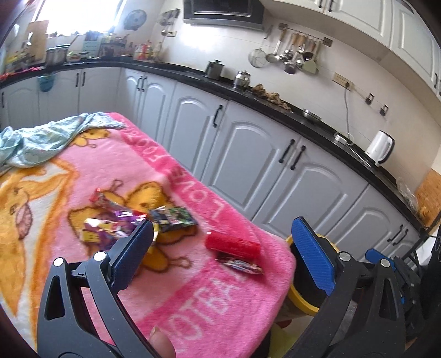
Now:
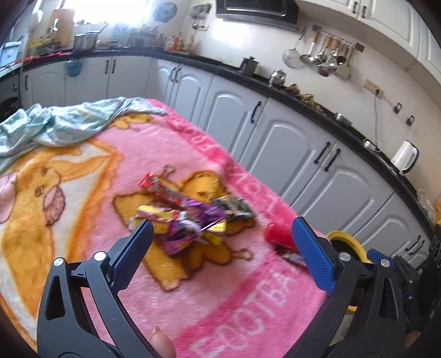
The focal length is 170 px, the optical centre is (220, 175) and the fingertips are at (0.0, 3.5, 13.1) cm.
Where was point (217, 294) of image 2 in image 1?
[153, 300]
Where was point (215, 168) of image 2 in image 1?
[160, 178]
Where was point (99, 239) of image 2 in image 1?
[57, 249]
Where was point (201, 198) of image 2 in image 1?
[142, 209]
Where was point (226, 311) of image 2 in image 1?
[161, 316]
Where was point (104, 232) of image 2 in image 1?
[61, 243]
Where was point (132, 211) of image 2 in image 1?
[82, 224]
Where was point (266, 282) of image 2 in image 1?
[205, 289]
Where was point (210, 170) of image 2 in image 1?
[155, 181]
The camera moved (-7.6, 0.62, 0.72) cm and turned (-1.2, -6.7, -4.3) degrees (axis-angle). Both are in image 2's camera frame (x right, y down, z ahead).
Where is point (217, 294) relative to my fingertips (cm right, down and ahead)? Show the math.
Same point in image 1: (153, 300)
Lens distortion: too large to triangulate
Depth by eye ≈ 17.1 cm
Right of the camera ≈ -0.3 cm
Down from the camera ≈ 14.7 cm
Offset = (right, down, depth) − fingertips = (-0.3, 14.7, 17.1) − (0.0, 3.5, 13.1) = (-0.3, 11.2, 4.0) cm
Between the fingers? no
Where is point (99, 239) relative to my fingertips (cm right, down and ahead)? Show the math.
Same point in image 1: (57, 249)
Lens distortion: too large to triangulate
Depth by eye ≈ 16.7 cm
Right of the camera ≈ -15.7 cm
Down from the camera ≈ 8.4 cm
Offset = (right, down, depth) − fingertips = (-15.7, 8.4, 16.7) − (0.0, 3.5, 13.1) = (-15.7, 4.9, 3.6) cm
Between the fingers? no
